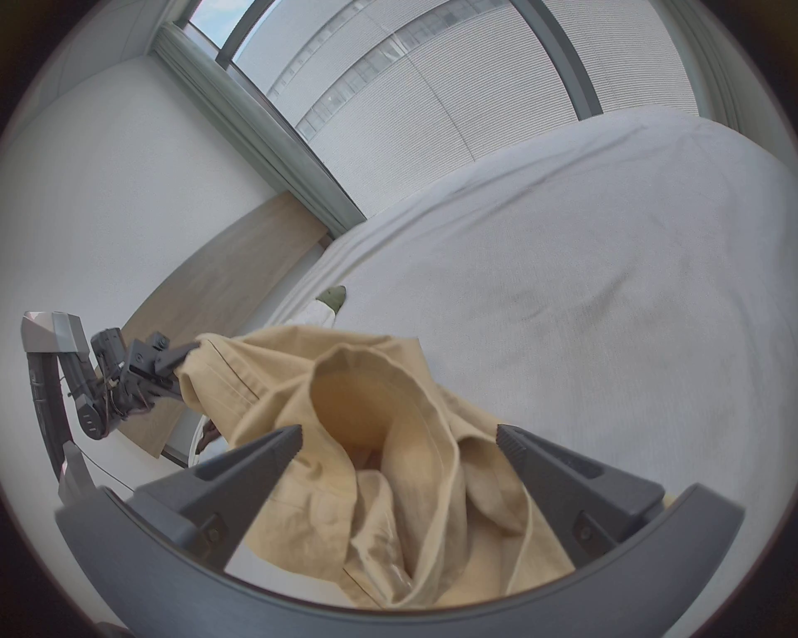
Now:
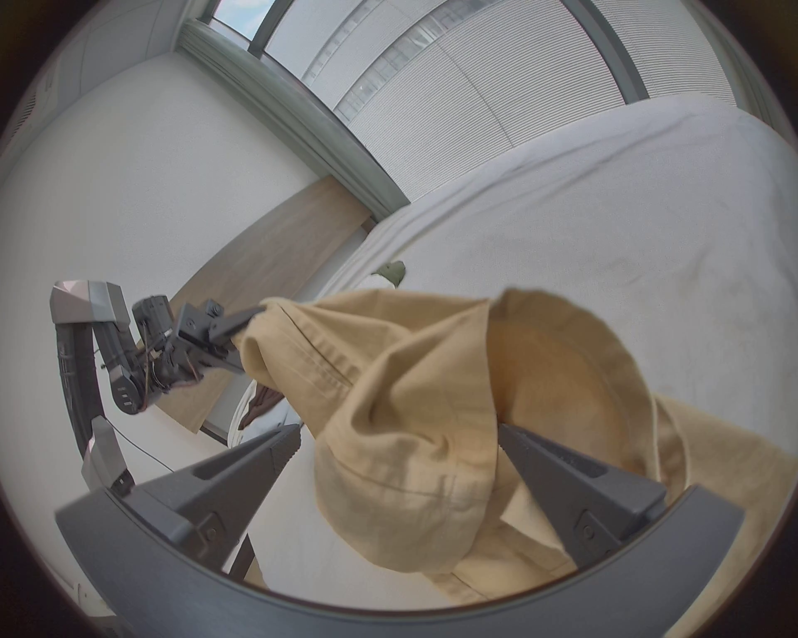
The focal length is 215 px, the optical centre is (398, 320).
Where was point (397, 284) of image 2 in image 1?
[336, 310]
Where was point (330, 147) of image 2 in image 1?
[288, 164]
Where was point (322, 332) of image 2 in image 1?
[248, 366]
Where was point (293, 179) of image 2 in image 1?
[251, 194]
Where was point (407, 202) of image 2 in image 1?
[363, 219]
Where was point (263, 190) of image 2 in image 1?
[220, 207]
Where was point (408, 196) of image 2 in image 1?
[365, 213]
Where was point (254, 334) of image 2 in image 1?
[188, 370]
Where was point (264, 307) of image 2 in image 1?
[199, 342]
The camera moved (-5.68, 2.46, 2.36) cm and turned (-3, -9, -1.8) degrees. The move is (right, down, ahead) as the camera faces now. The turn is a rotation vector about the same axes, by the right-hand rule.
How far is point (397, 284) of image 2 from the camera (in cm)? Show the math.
Same point in image 1: (336, 310)
Lens distortion: small
With the camera's turn undone = (336, 310) rotated by (3, 9, 1.8) degrees = (372, 298)
Parallax in x = 372 - 397 = -25 px
Pixels from centre = 372 - 398 = -26 px
Depth = (focal length * move right - pixels from centre * move ahead) / parallax = (215 * (-5.68) - (-26) * 2.36) / (-25) = (-1221.2 - (-61.36)) / (-25) = -1159.84 / (-25) = 46.4 cm
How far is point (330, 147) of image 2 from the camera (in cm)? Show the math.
Same point in image 1: (288, 164)
Lens distortion: too large to triangulate
Depth by eye: about 98.8 cm
